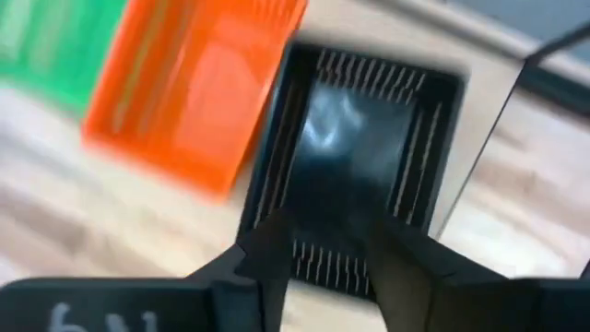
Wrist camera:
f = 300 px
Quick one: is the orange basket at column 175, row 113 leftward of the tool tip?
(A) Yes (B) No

(A)

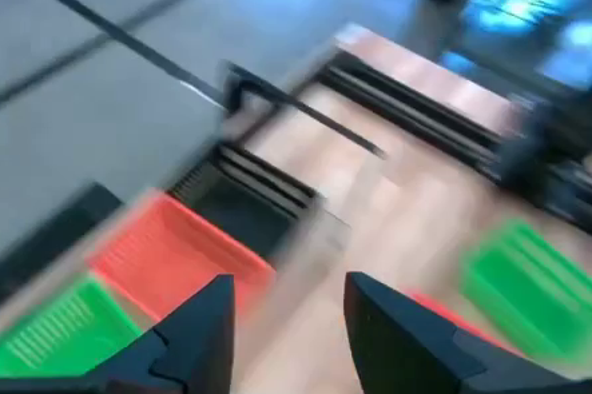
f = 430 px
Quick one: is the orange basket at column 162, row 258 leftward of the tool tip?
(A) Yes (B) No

(A)

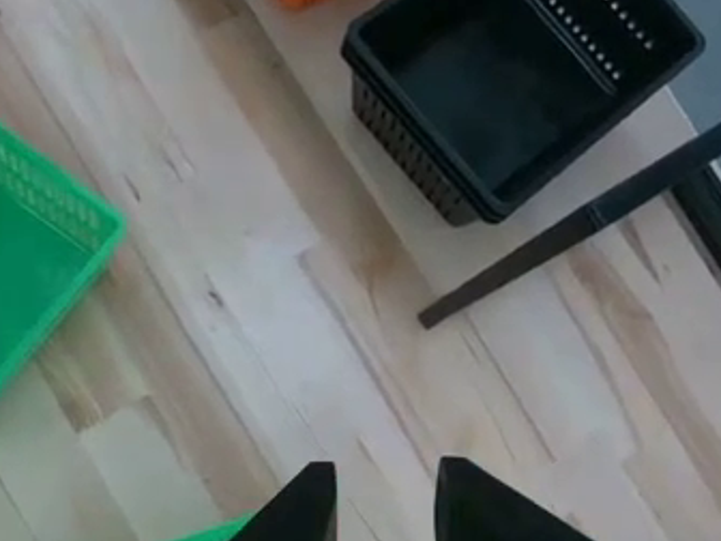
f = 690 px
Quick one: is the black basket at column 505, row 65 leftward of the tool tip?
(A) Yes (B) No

(B)

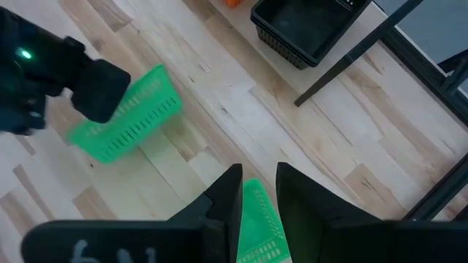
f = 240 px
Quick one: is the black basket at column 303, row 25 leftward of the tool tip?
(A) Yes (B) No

(B)

